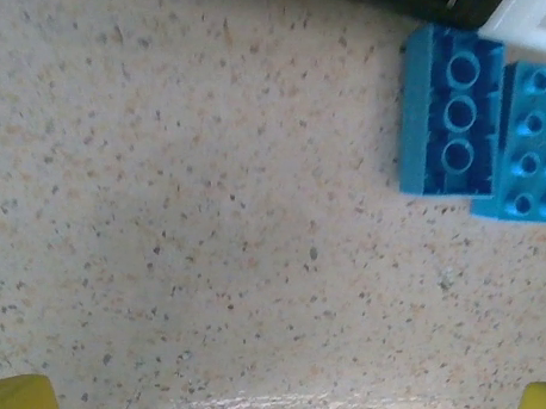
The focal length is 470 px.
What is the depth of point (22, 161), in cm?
17.1
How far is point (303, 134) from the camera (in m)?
0.188
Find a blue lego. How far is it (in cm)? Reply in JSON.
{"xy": [452, 88], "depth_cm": 17.4}
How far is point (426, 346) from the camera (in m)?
0.214
